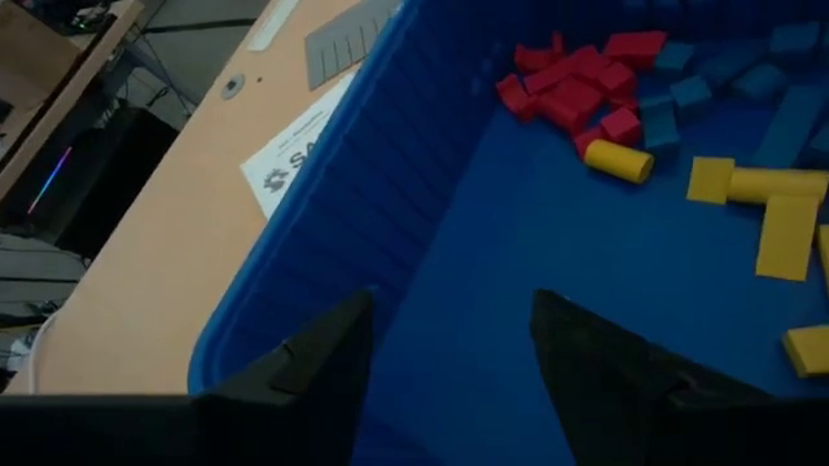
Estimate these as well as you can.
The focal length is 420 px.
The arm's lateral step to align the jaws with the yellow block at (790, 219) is 29 centimetres to the right.
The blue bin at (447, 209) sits 42 centimetres from the gripper's fingertips.
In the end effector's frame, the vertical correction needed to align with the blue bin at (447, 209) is 9 centimetres down.
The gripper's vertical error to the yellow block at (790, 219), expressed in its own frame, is 5 centimetres down.
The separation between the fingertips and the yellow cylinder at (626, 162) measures 38 centimetres.
